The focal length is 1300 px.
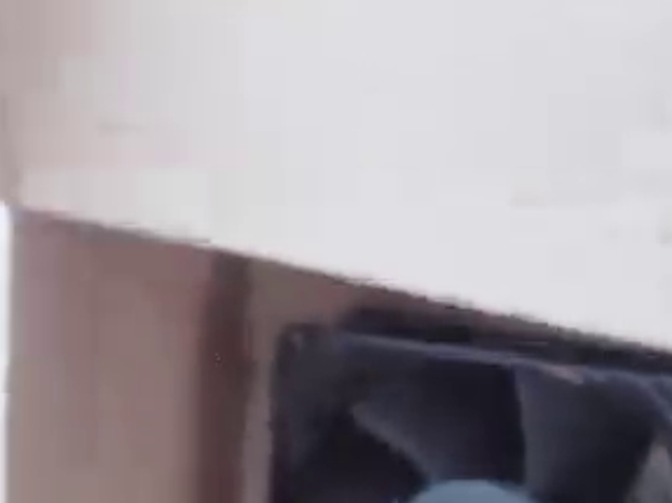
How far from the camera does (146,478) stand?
0.861ft

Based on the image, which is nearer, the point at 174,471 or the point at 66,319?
the point at 66,319

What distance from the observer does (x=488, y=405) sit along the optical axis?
0.819 ft

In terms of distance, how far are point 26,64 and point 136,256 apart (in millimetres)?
63

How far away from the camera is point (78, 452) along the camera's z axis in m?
0.238

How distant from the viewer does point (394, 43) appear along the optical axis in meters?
0.167

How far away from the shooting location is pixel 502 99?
0.537 feet

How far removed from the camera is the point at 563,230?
16.7 cm

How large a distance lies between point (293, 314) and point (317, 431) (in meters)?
0.037

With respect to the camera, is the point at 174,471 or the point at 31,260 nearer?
the point at 31,260

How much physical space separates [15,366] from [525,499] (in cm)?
10.0

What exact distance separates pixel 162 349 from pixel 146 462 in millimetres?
24

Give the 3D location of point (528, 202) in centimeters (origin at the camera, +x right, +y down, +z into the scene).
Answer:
(2.5, -0.6, 16.7)

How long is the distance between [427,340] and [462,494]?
3.1 centimetres

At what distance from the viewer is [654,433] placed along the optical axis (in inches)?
9.38

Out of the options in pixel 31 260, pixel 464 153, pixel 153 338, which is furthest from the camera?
pixel 153 338

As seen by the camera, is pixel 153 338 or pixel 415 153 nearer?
pixel 415 153

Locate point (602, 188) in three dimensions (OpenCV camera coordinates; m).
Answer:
(0.034, -0.008, 0.162)

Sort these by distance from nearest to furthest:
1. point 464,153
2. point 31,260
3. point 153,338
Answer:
point 464,153
point 31,260
point 153,338

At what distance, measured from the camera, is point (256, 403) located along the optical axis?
297 mm

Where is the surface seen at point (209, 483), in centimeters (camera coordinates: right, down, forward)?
(-2.9, 5.3, 28.9)

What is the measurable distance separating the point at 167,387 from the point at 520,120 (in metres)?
0.127

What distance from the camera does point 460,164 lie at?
0.170 meters
